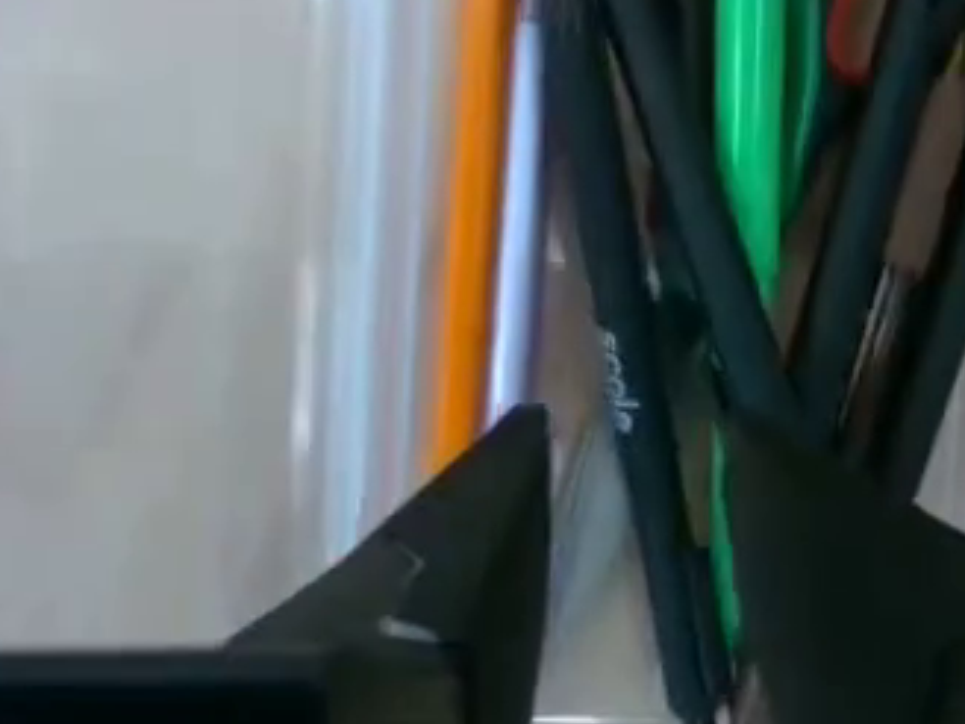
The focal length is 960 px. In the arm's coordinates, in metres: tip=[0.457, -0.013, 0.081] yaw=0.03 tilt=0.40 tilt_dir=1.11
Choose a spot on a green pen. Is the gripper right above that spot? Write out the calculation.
Green pen: at (760, 39)
Going straight down, the gripper lands at: (543, 390)
Error right in the picture: about 0.032 m
Error up in the picture: about 0.058 m
Picture right, in the arm's axes = (cos(yaw), sin(yaw)) = (cos(0.03), sin(0.03)) = (1.000, 0.030)
Picture up, in the arm's axes = (-sin(yaw), cos(yaw)) = (-0.030, 1.000)
Move = error right * picture right + error up * picture up = 0.032 * (1.000, 0.030) + 0.058 * (-0.030, 1.000) = (0.030, 0.059) m
New position = tip + move = (0.457, -0.013) + (0.030, 0.059) = (0.487, 0.046) m
Distance to move = sqrt(0.030^2 + 0.059^2) = 0.066 m
Lined up (within 0.02 m)? 0.066 >= 0.02, so no
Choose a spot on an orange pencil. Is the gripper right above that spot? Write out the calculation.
Orange pencil: at (472, 130)
Going straight down, the gripper lands at: (543, 390)
Error right in the picture: about -0.014 m
Error up in the picture: about 0.045 m
Picture right, in the arm's axes = (cos(yaw), sin(yaw)) = (cos(0.03), sin(0.03)) = (1.000, 0.030)
Picture up, in the arm's axes = (-sin(yaw), cos(yaw)) = (-0.030, 1.000)
Move = error right * picture right + error up * picture up = -0.014 * (1.000, 0.030) + 0.045 * (-0.030, 1.000) = (-0.015, 0.045) m
New position = tip + move = (0.457, -0.013) + (-0.015, 0.045) = (0.442, 0.032) m
Distance to move = sqrt((-0.015)^2 + 0.045^2) = 0.047 m
Lined up (within 0.02 m)? 0.047 >= 0.02, so no
